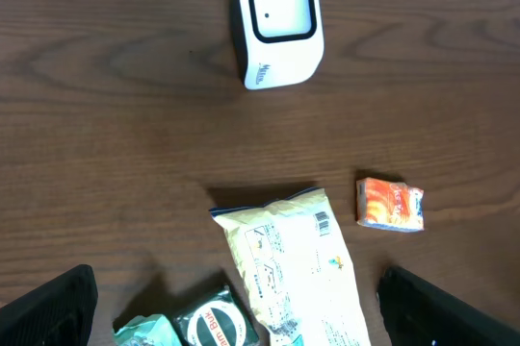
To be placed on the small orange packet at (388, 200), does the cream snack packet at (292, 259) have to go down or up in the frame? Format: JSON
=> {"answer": "up"}
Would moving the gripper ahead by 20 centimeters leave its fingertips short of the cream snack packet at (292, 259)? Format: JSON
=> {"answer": false}
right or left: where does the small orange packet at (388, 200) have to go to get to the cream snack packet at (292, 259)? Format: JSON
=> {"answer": "left"}
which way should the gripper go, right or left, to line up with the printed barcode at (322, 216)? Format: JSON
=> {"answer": "right"}
